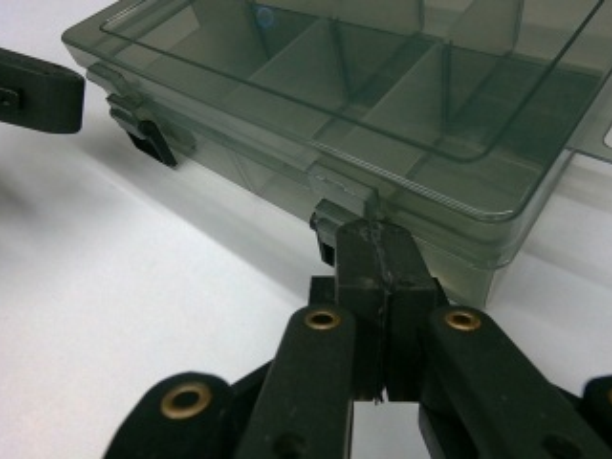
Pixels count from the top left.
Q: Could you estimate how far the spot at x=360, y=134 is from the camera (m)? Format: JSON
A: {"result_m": 0.108}
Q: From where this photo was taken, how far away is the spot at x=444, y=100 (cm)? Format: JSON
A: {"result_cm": 14.5}
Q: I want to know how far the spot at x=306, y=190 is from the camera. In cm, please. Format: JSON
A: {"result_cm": 13.3}
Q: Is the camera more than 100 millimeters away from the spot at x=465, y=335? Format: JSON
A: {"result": false}
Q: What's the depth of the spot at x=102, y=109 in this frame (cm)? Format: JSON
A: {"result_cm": 23.9}
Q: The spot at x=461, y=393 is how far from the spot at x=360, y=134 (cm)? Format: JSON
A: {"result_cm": 7.1}
